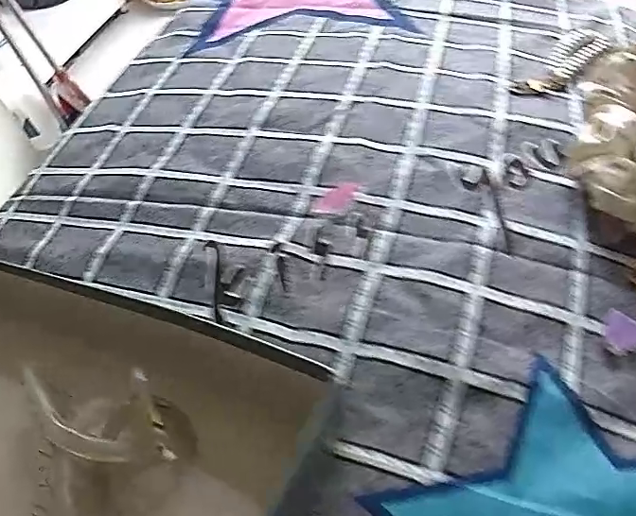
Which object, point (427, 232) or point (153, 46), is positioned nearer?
point (427, 232)

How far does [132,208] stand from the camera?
291mm

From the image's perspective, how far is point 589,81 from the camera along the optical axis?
1.035ft

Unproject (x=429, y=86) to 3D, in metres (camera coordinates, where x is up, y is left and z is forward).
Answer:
(0.100, -0.068, 0.325)

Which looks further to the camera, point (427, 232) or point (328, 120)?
point (328, 120)

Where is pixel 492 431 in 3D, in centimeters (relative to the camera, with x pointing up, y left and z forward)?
(-5.6, -6.3, 19.2)

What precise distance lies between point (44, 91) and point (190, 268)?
1.095 m

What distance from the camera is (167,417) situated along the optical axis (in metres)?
0.203

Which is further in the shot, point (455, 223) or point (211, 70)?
point (211, 70)

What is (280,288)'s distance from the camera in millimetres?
242

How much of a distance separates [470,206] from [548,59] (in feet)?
0.506

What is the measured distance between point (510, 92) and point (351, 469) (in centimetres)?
23.4

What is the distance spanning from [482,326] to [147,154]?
205mm

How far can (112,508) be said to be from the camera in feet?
0.598

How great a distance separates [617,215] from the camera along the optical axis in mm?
229

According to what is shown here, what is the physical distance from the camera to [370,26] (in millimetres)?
383

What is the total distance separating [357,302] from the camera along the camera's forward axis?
23.3cm
